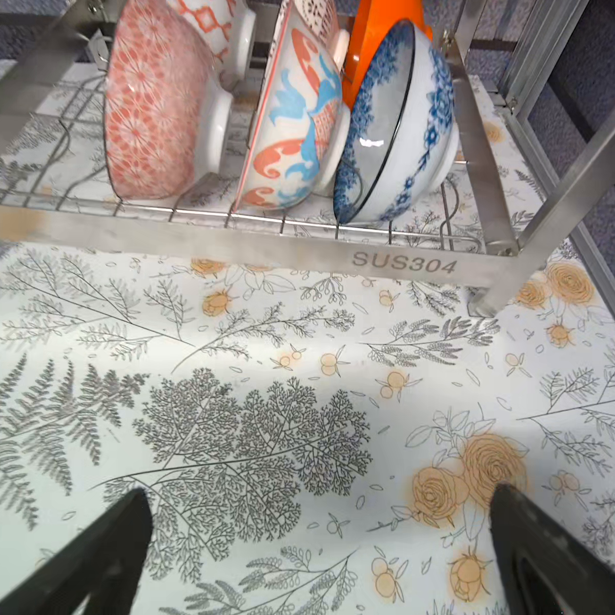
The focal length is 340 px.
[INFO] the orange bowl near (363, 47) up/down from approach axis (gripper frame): up by 5.4 inches
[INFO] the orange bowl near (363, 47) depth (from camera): 10.2 inches
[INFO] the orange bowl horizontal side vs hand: right
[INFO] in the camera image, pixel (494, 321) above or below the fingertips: above
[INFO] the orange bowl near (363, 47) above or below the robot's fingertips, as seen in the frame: above
